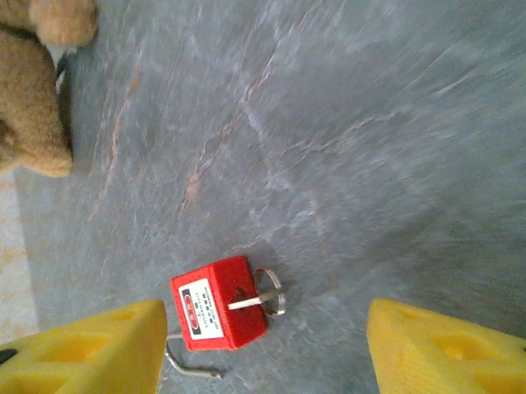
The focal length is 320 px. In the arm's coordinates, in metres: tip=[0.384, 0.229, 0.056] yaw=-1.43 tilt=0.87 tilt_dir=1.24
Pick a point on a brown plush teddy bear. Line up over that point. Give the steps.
Brown plush teddy bear: at (34, 139)
Spot straight below the gripper: (345, 280)
Error right in the image ≈ -0.307 m
Error up in the image ≈ 0.068 m
Image right, in the arm's axes = (cos(yaw), sin(yaw)) = (cos(-1.43), sin(-1.43)) = (0.140, -0.990)
Image up, in the arm's axes = (-sin(yaw), cos(yaw)) = (0.990, 0.140)
Move = error right · image right + error up · image up = -0.307 · (0.140, -0.990) + 0.068 · (0.990, 0.140) = (0.024, 0.313) m
New position = tip + move = (0.384, 0.229) + (0.024, 0.313) = (0.408, 0.542) m
Distance to move = √(0.024² + 0.313²) = 0.314 m
Lined up to begin with (within 0.02 m)? 0.314 ≥ 0.02, so no
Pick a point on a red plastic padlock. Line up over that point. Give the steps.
Red plastic padlock: at (203, 291)
Spot straight below the gripper: (345, 280)
Error right in the image ≈ -0.062 m
Error up in the image ≈ -0.016 m
Image right, in the arm's axes = (cos(yaw), sin(yaw)) = (cos(-1.43), sin(-1.43)) = (0.140, -0.990)
Image up, in the arm's axes = (-sin(yaw), cos(yaw)) = (0.990, 0.140)
Move = error right · image right + error up · image up = -0.062 · (0.140, -0.990) + (-0.016) · (0.990, 0.140) = (-0.025, 0.059) m
New position = tip + move = (0.384, 0.229) + (-0.025, 0.059) = (0.359, 0.288) m
Distance to move = √((-0.025)² + 0.059²) = 0.064 m
Lined up to begin with (within 0.02 m)? 0.064 ≥ 0.02, so no
